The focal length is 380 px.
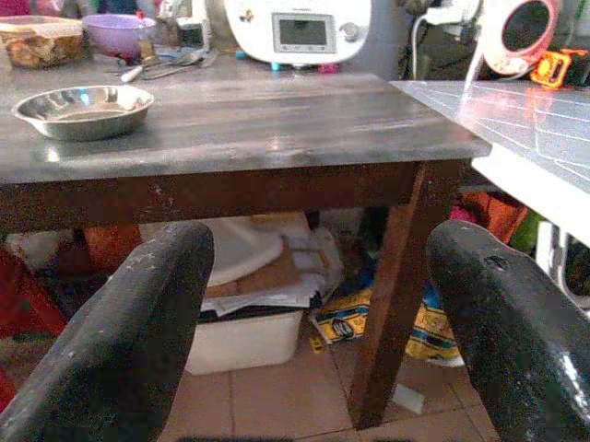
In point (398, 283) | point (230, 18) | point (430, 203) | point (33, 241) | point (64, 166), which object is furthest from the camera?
point (33, 241)

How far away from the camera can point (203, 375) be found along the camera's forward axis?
36.45 inches

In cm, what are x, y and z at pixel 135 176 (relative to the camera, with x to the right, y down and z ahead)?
(-15.7, -4.3, 35.6)

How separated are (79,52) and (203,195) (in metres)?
0.49

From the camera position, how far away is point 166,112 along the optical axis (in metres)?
0.47

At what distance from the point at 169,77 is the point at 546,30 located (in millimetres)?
682

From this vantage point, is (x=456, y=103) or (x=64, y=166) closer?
(x=64, y=166)

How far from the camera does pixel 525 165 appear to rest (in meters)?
0.40

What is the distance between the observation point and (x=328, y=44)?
0.71 meters

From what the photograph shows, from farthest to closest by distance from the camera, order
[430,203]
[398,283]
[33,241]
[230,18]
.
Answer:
[33,241], [230,18], [398,283], [430,203]

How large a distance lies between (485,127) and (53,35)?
0.69 m

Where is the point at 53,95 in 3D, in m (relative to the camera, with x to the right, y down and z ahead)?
(-0.274, -0.141, 0.413)

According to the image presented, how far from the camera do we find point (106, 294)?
64mm

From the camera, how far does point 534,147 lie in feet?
1.42

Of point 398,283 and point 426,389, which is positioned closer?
point 398,283

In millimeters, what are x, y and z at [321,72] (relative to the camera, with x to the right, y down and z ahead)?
(43, -283, 707)

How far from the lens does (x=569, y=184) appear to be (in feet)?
1.16

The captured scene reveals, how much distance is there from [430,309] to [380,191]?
0.49 m

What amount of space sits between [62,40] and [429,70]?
30.90 inches

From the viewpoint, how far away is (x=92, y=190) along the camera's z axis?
1.213 feet

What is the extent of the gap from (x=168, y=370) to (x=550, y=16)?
0.86m

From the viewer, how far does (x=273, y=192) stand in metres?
0.42
